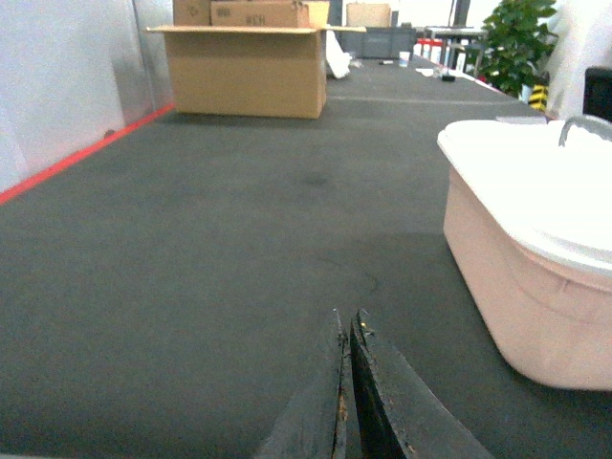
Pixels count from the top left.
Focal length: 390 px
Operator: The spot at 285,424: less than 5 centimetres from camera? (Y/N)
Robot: N
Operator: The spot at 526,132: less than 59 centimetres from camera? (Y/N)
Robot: Y
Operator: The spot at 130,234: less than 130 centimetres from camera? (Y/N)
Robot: Y
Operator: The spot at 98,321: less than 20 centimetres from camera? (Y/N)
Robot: N
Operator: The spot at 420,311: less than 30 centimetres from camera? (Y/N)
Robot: N
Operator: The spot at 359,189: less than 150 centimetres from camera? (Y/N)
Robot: Y
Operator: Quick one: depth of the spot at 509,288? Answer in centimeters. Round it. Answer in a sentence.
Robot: The camera is 33 centimetres from the spot at 509,288.
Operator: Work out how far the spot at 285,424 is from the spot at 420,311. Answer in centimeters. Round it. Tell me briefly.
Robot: About 39 centimetres, straight-line.
